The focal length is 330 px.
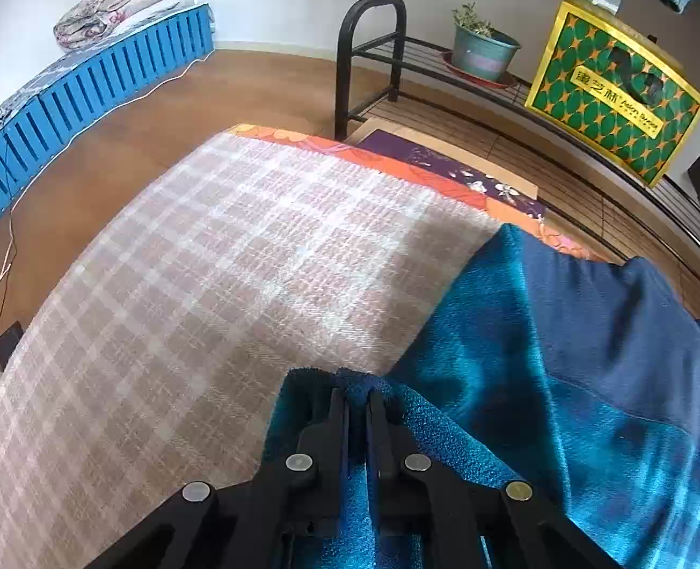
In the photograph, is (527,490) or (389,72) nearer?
(527,490)

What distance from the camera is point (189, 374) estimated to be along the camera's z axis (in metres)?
0.192

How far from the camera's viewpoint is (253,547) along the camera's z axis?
0.046 metres

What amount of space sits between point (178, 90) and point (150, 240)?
123.6 cm

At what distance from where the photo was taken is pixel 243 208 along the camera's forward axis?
0.894 feet

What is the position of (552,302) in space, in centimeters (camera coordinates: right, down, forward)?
(13.7, 1.0, 19.5)

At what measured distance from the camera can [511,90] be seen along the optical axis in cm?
59.6

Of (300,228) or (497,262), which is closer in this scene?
(497,262)

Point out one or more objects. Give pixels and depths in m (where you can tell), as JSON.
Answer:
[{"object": "yellow-green patterned bag", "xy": [615, 93]}, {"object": "navy panel", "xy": [615, 325], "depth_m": 0.188}, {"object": "teal fleece", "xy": [589, 420], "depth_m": 0.150}, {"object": "black metal rack", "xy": [375, 35]}, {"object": "potted plant", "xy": [481, 50], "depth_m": 0.535}, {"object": "blue slatted board", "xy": [53, 115]}]

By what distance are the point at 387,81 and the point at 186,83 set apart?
2.784 feet

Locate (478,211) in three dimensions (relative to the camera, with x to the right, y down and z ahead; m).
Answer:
(0.109, -0.064, 0.262)

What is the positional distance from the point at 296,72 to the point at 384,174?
1.145 m

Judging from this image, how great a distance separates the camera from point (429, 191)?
0.274 m

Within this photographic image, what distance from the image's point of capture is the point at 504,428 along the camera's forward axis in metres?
0.147

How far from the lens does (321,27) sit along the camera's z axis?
41.96 inches

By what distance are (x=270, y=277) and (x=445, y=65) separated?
69.7 cm

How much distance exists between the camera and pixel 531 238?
22.2 centimetres

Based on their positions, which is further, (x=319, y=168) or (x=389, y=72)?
(x=389, y=72)
